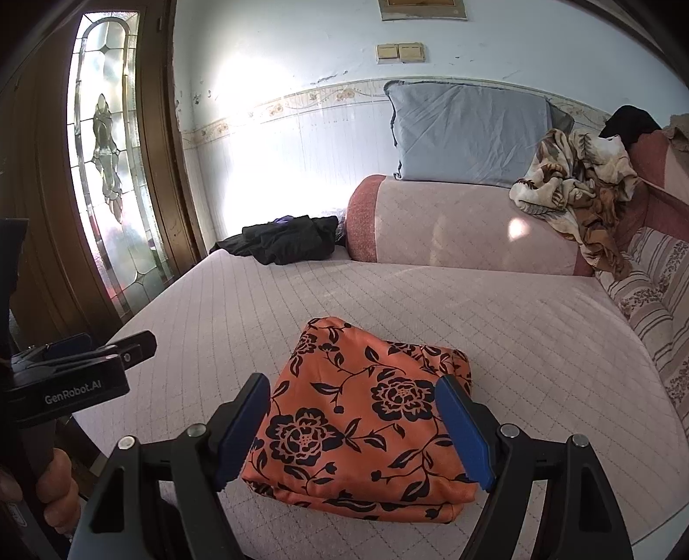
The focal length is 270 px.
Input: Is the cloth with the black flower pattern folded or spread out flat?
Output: The cloth with the black flower pattern is folded.
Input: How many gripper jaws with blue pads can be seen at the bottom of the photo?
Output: There are two gripper jaws with blue pads.
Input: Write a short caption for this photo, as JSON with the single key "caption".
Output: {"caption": "A gripper reaching toward a folded orange floral cloth on a pale quilted surface"}
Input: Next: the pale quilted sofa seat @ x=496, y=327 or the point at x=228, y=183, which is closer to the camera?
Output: pale quilted sofa seat @ x=496, y=327
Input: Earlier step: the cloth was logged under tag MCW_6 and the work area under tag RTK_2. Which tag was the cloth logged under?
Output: The cloth was logged under tag MCW_6.
